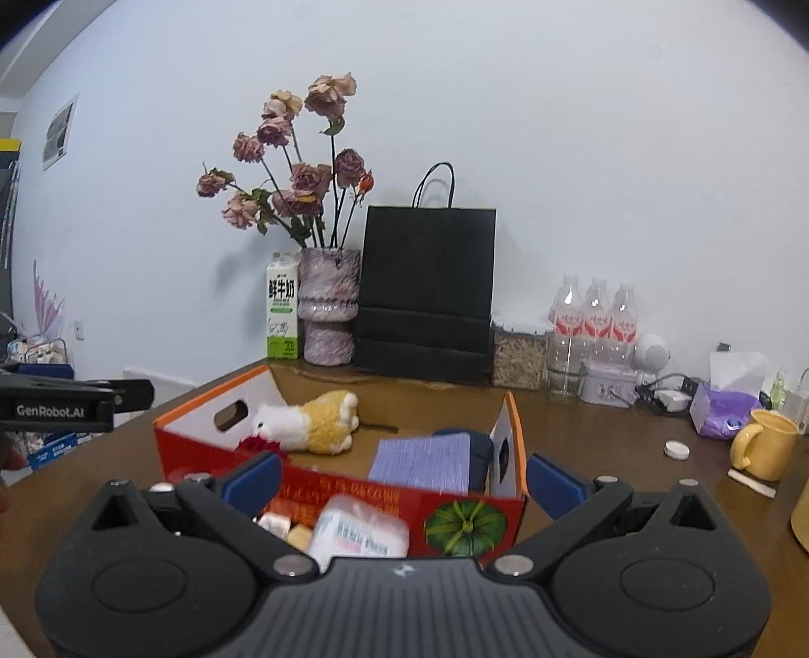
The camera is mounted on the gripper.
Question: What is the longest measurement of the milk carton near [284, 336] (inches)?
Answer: I make the milk carton near [284, 336] about 9.1 in.

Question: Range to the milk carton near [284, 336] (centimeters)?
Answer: It's 79.7 cm away.

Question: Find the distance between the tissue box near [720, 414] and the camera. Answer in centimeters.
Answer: Approximately 46.1 cm.

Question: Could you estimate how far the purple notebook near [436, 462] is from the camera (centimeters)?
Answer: The camera is 35.2 cm from the purple notebook near [436, 462].

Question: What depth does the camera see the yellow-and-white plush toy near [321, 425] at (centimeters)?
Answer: Estimated at 39.3 cm.

